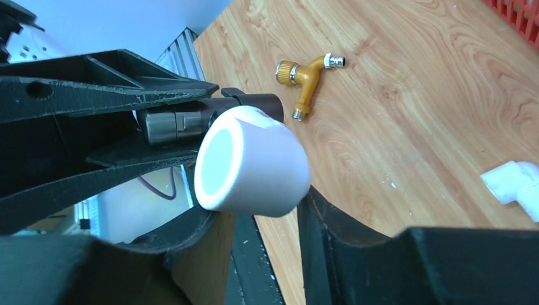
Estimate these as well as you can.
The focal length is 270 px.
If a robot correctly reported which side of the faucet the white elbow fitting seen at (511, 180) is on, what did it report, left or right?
Right
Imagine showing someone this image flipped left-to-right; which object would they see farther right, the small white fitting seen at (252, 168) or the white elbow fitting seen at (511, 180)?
The small white fitting
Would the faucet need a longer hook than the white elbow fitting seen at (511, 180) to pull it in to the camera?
Yes
